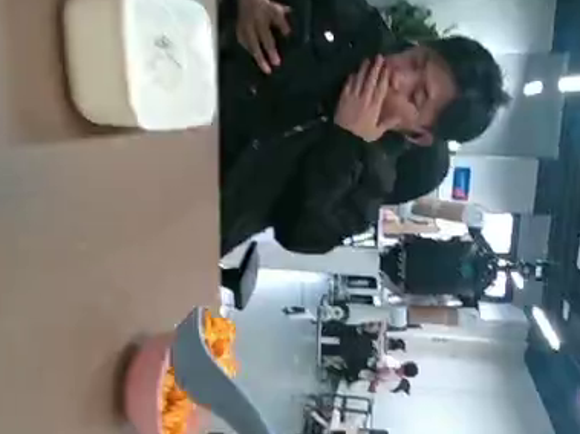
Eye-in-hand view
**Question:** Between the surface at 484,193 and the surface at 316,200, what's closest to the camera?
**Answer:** surface at 316,200

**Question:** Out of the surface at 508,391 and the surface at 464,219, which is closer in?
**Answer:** surface at 464,219

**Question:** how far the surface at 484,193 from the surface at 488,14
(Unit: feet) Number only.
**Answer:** 6.9

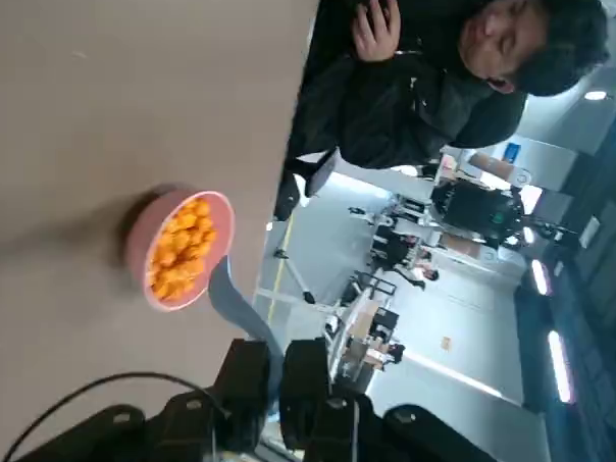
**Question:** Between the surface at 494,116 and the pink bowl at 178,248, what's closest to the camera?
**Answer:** pink bowl at 178,248

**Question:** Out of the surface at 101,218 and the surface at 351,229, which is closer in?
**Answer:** surface at 101,218

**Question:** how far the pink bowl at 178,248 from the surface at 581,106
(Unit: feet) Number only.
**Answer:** 29.4

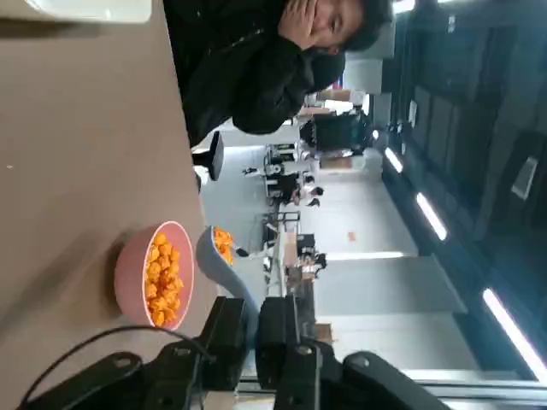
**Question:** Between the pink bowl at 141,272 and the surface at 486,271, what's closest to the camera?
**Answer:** pink bowl at 141,272

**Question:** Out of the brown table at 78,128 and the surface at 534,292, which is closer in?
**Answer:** brown table at 78,128

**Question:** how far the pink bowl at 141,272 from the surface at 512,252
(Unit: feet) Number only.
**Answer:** 16.0

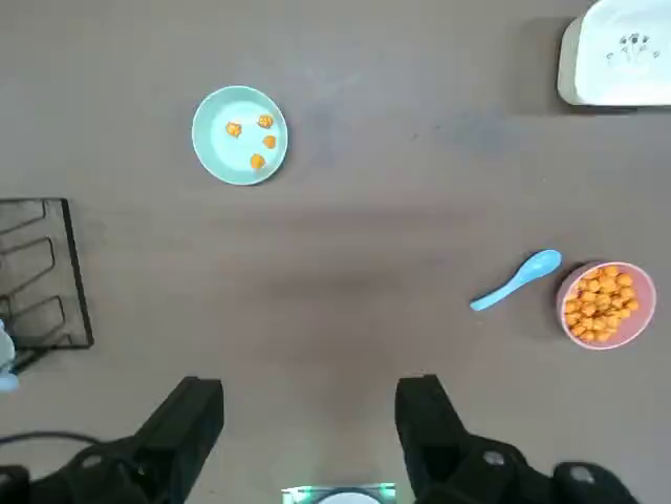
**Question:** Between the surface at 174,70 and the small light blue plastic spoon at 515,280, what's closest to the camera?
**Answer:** surface at 174,70

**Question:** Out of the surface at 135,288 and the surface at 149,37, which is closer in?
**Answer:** surface at 149,37

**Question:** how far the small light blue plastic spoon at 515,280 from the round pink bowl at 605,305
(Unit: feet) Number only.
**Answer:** 0.4

